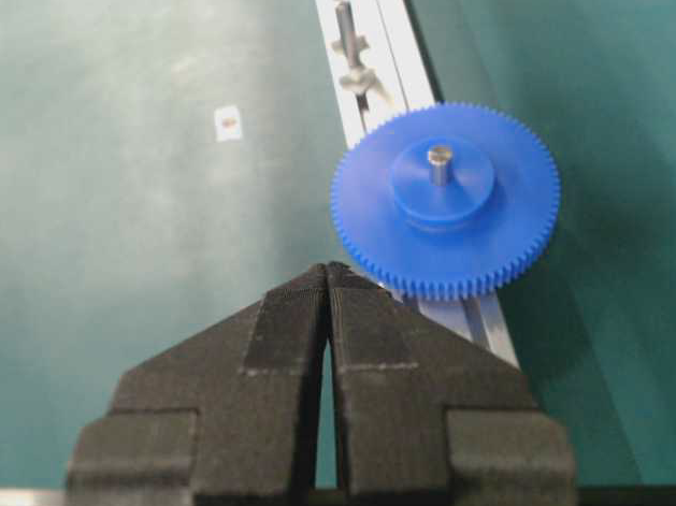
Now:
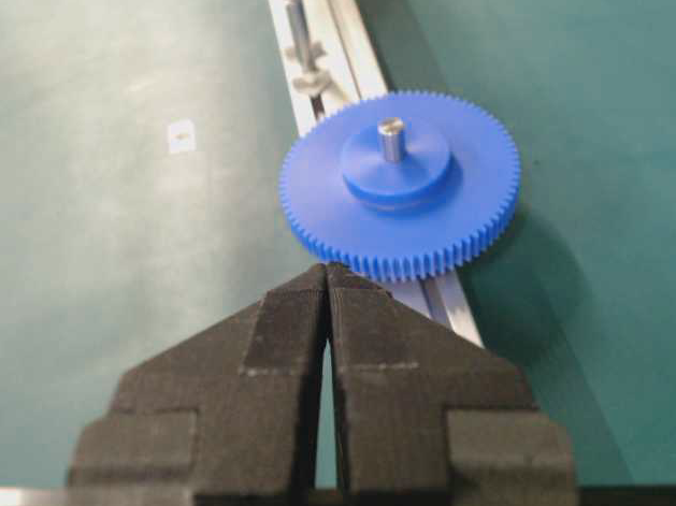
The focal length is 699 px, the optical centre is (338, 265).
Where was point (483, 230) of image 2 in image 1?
[522, 257]
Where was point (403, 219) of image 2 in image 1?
[447, 243]
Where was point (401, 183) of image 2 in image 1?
[446, 207]
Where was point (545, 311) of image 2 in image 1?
[575, 326]
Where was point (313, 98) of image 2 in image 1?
[358, 96]
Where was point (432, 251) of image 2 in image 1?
[475, 278]
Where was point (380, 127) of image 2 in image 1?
[429, 155]
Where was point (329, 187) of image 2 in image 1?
[377, 204]
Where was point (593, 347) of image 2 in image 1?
[618, 364]
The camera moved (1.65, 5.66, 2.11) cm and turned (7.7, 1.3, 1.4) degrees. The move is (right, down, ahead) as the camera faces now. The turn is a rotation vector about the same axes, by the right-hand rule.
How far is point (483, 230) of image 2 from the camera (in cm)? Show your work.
Same point in image 1: (522, 257)
Lens distortion: small
Without the rotation = (522, 257) rotated by (-7.7, -1.3, -1.4) degrees = (507, 347)
Shift in y = 347 − 230 = 117 px
Pixels from centre = 347 − 265 = 82 px
Depth = (focal length × move down − pixels from centre × move ahead) / shift = (699 × 5.66 − 82 × 2.11) / 117 = (3956.34 − 173.02) / 117 = 3783.32 / 117 = 32.3 cm
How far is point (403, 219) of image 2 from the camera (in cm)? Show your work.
Same point in image 1: (447, 243)
Lens distortion: small
Without the rotation = (447, 243) rotated by (-7.7, -1.3, -1.4) degrees = (432, 335)
Shift in y = 335 − 219 = 116 px
Pixels from centre = 335 − 265 = 70 px
Depth = (focal length × move down − pixels from centre × move ahead) / shift = (699 × 5.66 − 70 × 2.11) / 116 = (3956.34 − 147.7) / 116 = 3808.64 / 116 = 32.8 cm
